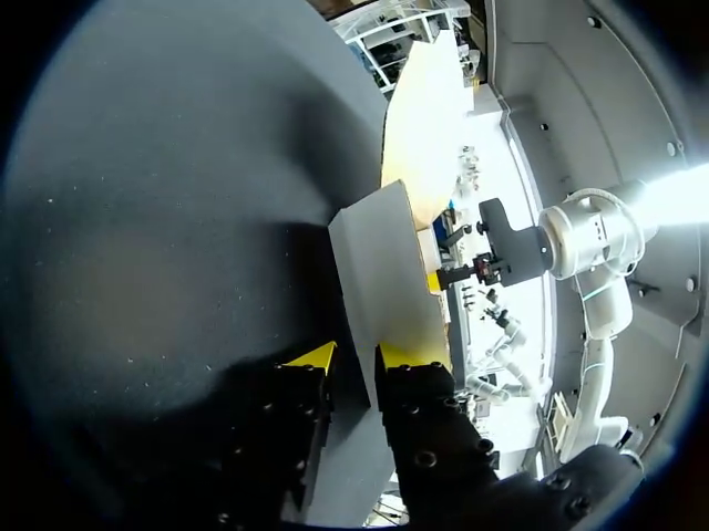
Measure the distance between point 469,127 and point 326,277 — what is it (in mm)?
5426

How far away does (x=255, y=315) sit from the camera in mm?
87

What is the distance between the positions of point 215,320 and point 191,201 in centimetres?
4.4

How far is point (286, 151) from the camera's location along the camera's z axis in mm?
126

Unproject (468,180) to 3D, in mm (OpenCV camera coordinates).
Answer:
(2345, -1663, 4352)

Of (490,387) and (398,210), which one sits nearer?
(398,210)

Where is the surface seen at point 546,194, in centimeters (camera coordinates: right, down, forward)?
(368.8, -127.3, 330.9)

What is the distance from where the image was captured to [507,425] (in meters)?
3.429

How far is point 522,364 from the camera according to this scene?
3.490 feet

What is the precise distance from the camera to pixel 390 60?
230.0 centimetres

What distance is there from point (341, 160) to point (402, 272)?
12.9cm

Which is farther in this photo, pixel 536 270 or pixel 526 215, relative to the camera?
pixel 526 215

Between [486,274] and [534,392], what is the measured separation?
4.510 ft

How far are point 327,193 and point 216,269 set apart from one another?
10.4 cm

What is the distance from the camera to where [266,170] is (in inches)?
4.28

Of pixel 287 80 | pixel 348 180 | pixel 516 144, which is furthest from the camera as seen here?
pixel 516 144

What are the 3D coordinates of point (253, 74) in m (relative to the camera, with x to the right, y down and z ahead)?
(-0.066, -0.118, 0.103)

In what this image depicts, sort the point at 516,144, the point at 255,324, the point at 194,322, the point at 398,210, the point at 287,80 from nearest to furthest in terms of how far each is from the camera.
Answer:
the point at 194,322 → the point at 255,324 → the point at 398,210 → the point at 287,80 → the point at 516,144

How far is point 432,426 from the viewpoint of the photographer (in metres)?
0.055

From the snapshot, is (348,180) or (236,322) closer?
(236,322)

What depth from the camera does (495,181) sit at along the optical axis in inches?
161.48

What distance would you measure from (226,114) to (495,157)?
541.1cm

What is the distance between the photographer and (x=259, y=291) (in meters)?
0.092
